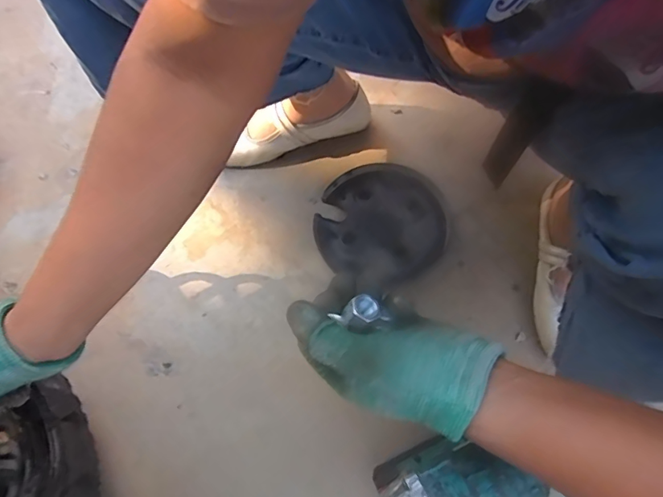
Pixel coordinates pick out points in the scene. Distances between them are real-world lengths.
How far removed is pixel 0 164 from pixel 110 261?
58.3 centimetres

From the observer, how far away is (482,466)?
11.48 inches

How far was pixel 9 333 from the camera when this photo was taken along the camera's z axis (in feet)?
1.000

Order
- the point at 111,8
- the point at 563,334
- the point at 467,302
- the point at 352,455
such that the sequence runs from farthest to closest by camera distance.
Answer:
the point at 467,302 > the point at 352,455 > the point at 563,334 > the point at 111,8

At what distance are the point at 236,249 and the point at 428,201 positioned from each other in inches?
11.05

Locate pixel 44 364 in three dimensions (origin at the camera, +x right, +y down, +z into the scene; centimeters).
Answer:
(-20.4, 8.2, 32.3)

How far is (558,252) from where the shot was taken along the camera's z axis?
51.8 cm

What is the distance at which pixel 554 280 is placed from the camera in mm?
521

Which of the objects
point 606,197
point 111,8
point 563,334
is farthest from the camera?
point 563,334

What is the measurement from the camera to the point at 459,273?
1.952ft

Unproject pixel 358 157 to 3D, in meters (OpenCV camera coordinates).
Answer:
(0.042, -0.137, 0.683)

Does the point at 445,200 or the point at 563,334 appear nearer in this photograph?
the point at 563,334

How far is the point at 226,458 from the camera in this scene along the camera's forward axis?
1.788ft

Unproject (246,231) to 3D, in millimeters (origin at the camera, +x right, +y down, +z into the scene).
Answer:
(-123, -24, 660)

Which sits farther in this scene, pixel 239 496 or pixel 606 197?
pixel 239 496

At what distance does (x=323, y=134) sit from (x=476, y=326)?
347mm

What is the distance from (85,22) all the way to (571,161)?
42.9 cm

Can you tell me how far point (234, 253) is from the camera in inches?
25.41

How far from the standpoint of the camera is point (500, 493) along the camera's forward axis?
0.283 meters

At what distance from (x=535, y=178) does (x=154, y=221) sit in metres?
0.512

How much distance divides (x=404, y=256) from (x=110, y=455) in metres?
0.439

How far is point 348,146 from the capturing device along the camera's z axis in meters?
0.690

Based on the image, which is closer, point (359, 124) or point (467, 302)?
point (467, 302)
